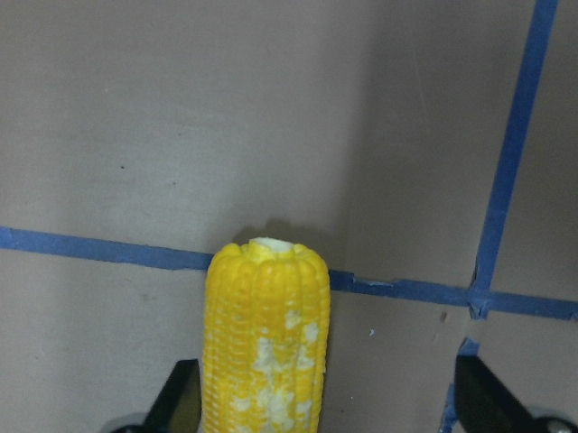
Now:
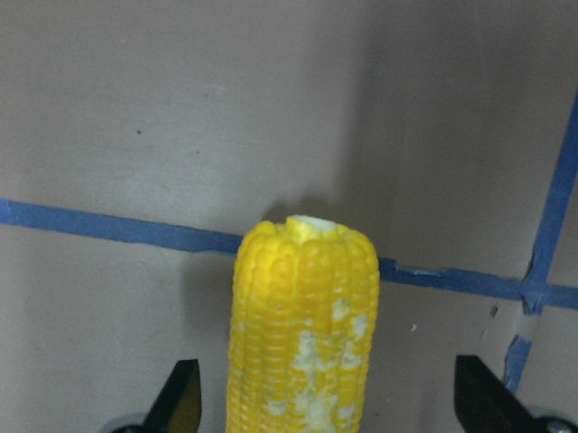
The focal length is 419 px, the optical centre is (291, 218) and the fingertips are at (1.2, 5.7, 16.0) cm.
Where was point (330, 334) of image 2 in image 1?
[284, 340]
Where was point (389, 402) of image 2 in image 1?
[353, 400]
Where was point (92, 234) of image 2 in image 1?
[83, 256]
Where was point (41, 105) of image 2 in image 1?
[37, 146]
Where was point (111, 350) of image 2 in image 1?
[102, 357]
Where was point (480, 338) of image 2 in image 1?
[432, 341]
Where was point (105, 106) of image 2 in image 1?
[92, 146]
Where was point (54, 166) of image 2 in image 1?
[49, 198]
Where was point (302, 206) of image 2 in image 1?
[267, 227]
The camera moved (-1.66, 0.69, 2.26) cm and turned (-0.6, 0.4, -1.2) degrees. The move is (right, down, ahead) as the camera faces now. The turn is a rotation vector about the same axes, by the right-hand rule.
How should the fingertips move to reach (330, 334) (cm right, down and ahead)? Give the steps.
Same point in image 1: (284, 340)
Lens distortion: small
Without the rotation = (284, 340) rotated by (0.6, -0.4, 1.2) degrees = (279, 335)
Disparity in x = 279 - 330 = -51 px
Pixels from centre = 279 - 291 = -12 px
Depth = (focal length * move right - pixels from centre * move ahead) / disparity = (419 * (-1.66) - (-12) * 2.26) / (-51) = (-695.54 - (-27.12)) / (-51) = -668.42 / (-51) = 13.1 cm
Right of the camera = (x - centre x) * depth / focal length = (330 - 291) * 13.1 / 419 = 1.2 cm
Down from the camera = (y - centre y) * depth / focal length = (334 - 218) * 13.1 / 419 = 3.6 cm
Offset = (right, down, depth) - fingertips = (1.2, 3.6, 13.1) - (1.2, 5.7, 16.0) = (0.0, -2.1, -2.9) cm
Between the fingers? no
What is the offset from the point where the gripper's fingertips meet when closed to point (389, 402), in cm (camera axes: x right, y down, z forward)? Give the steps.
Same point in image 1: (353, 400)
Lens distortion: small
Without the rotation = (353, 400) rotated by (0.6, -0.4, 1.2) degrees = (346, 396)
Disparity in x = 346 - 389 = -43 px
Pixels from centre = 346 - 291 = 55 px
Depth = (focal length * move right - pixels from centre * move ahead) / disparity = (419 * (-1.66) - 55 * 2.26) / (-43) = (-695.54 - 124.3) / (-43) = -819.84 / (-43) = 19.1 cm
Right of the camera = (x - centre x) * depth / focal length = (389 - 291) * 19.1 / 419 = 4.5 cm
Down from the camera = (y - centre y) * depth / focal length = (402 - 218) * 19.1 / 419 = 8.4 cm
Offset = (right, down, depth) - fingertips = (4.5, 8.4, 19.1) - (1.2, 5.7, 16.0) = (3.3, 2.7, 3.1) cm
Between the fingers? no
